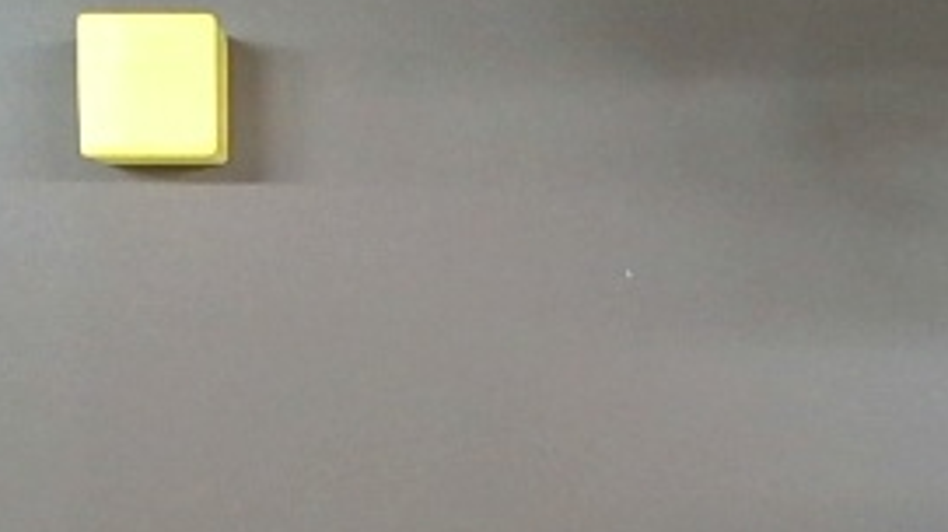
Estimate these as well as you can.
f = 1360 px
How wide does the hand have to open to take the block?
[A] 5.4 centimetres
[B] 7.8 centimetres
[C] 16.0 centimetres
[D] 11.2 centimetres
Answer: [A] 5.4 centimetres
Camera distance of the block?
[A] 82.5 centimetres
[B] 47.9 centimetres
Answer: [B] 47.9 centimetres
